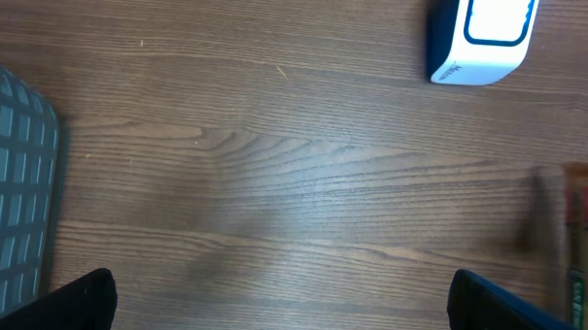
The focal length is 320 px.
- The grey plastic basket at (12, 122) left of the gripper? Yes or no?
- Yes
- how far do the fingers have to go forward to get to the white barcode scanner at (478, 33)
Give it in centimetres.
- 31.0 centimetres
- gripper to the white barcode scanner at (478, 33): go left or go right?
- Right
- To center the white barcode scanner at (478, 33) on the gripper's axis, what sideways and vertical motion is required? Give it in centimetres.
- 22.1 centimetres to the right and 6.2 centimetres up
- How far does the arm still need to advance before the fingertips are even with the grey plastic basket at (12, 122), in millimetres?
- 187 millimetres
